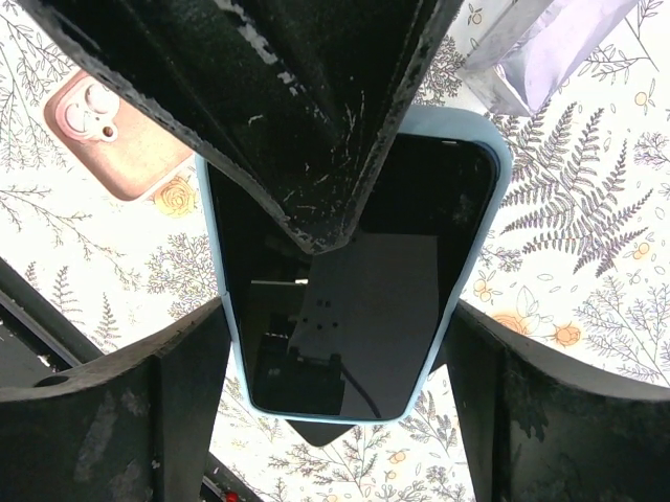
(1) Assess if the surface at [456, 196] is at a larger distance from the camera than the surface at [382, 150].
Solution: yes
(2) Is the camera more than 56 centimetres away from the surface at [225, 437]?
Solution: no
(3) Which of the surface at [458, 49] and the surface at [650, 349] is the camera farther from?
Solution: The surface at [650, 349], I'd say.
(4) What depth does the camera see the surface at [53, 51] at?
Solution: Approximately 23.1 centimetres.
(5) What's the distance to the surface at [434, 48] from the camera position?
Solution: 6.4 centimetres, roughly.
